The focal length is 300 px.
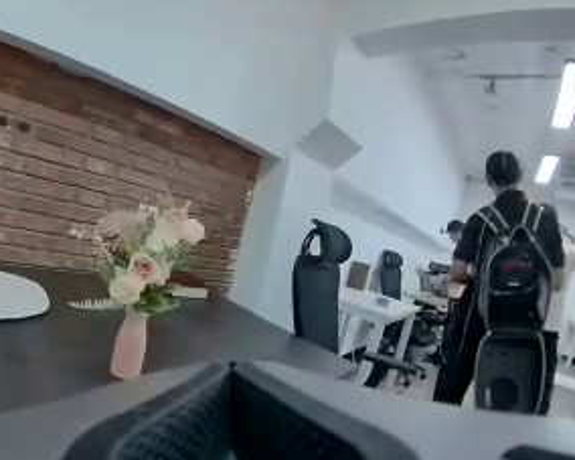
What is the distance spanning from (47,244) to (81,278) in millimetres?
167

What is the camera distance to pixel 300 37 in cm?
139.9

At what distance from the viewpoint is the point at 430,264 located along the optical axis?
456.6cm

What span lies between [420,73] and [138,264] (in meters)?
3.558

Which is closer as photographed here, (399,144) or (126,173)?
(126,173)

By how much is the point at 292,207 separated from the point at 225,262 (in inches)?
16.75

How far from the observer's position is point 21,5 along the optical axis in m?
0.499

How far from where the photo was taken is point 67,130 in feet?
2.627

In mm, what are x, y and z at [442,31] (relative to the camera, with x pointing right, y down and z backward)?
(768, -906, -1241)

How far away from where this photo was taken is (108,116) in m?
0.900

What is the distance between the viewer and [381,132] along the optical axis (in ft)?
7.791

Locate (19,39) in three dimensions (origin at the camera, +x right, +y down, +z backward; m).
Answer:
(-0.720, -0.529, -0.541)

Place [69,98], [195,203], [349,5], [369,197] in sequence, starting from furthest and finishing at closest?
[369,197], [349,5], [195,203], [69,98]

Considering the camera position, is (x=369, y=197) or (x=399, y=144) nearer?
(x=369, y=197)

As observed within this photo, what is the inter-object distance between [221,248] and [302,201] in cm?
47.0

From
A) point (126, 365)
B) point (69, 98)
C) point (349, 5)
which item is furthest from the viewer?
point (349, 5)

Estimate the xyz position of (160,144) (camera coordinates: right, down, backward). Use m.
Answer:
(-0.488, -0.334, -1.088)

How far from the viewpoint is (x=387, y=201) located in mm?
2638

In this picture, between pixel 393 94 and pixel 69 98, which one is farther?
pixel 393 94

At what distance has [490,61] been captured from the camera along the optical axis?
2.474 m

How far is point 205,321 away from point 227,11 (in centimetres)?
117.7

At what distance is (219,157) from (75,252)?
740mm

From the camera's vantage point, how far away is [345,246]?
4.344 feet
